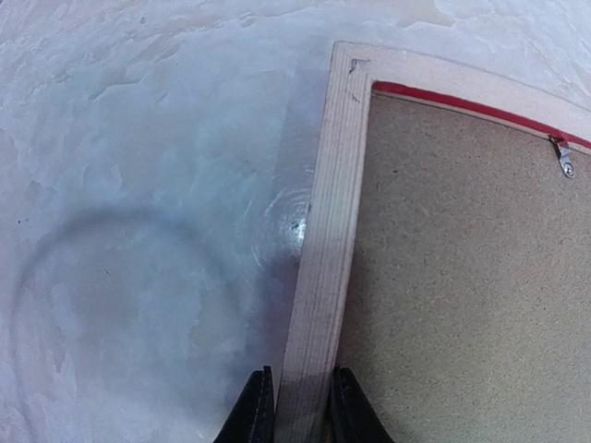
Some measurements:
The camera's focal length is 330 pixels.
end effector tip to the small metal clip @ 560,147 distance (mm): 148
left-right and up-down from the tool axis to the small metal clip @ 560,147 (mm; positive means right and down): 120, -68
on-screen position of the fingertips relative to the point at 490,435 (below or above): above
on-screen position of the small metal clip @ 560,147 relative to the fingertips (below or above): above
